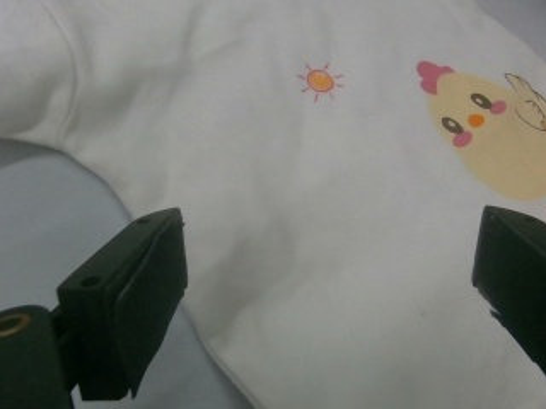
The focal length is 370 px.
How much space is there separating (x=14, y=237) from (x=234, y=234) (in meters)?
0.078

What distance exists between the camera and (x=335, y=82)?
0.195 meters

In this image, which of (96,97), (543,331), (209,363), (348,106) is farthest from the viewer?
(348,106)

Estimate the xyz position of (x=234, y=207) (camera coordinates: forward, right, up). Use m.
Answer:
(0.156, -0.016, -0.001)

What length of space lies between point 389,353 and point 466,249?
6.3 cm

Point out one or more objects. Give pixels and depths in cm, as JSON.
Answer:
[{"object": "pink comb", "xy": [429, 75], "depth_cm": 21.2}, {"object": "little orange sun", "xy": [319, 80], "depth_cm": 19.3}]

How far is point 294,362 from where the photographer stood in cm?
13.6

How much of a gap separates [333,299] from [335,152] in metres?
0.069

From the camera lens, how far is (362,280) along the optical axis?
153 mm

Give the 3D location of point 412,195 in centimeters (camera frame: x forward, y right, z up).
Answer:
(17.3, 6.7, 0.4)

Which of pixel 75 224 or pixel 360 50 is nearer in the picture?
pixel 75 224

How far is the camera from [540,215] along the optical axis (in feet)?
0.609

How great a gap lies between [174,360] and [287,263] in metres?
0.054

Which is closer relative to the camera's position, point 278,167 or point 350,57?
point 278,167

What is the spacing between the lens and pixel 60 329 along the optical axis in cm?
6.6

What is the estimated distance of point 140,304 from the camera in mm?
75

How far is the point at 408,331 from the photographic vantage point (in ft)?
0.487

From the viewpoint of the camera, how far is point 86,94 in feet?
0.504
